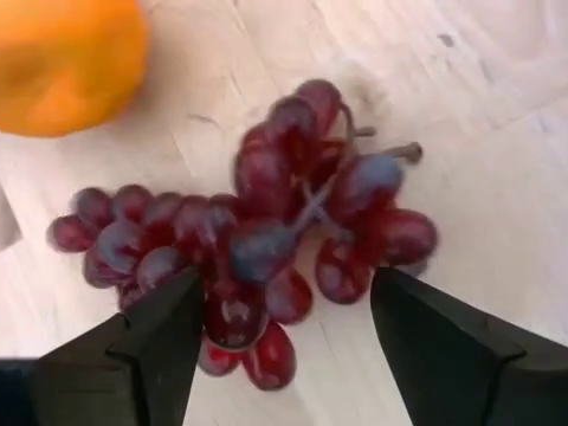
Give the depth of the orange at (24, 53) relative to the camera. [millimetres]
104 millimetres
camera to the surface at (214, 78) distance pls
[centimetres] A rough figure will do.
15 centimetres
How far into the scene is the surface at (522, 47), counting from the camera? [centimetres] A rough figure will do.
13 centimetres
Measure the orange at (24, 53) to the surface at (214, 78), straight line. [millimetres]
68 millimetres
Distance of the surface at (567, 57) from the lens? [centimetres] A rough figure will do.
13 centimetres
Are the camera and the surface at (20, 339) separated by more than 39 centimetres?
Nope
